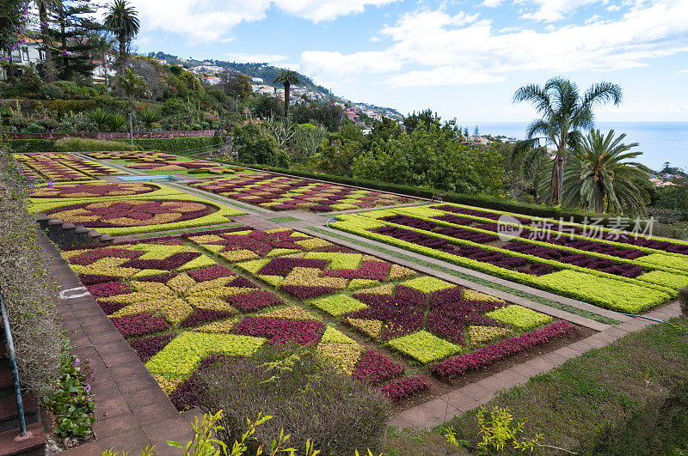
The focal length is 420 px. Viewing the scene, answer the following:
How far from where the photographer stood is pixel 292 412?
2666 mm

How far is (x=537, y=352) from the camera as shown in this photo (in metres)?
6.01

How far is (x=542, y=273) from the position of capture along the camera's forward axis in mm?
9266

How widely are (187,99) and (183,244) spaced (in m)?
60.6

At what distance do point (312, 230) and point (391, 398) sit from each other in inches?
327

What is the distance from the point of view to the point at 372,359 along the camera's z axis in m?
5.49

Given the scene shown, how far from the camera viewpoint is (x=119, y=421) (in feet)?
13.3

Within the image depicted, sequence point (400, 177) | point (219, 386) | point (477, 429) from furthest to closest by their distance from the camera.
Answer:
1. point (400, 177)
2. point (477, 429)
3. point (219, 386)

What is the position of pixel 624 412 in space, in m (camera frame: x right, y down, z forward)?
(2.66, 1.75, 3.97)

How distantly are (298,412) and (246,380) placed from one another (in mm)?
593

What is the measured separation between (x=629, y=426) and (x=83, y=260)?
9.71m

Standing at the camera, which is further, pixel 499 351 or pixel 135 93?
pixel 135 93

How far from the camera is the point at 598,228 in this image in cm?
1295

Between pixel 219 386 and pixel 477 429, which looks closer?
pixel 219 386

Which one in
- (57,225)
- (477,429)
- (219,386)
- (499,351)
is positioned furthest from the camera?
(57,225)

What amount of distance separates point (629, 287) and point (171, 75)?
247 feet

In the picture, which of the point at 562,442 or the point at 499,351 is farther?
the point at 499,351

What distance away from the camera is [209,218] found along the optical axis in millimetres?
13562

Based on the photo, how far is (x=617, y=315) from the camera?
721 cm

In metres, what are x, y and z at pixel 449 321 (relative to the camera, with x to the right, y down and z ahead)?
(1.68, 1.50, 6.70)

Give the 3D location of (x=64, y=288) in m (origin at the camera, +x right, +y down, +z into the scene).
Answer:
(-4.91, 1.07, 7.37)

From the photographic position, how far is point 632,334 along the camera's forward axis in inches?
235

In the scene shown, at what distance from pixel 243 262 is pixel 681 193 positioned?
33.5 meters
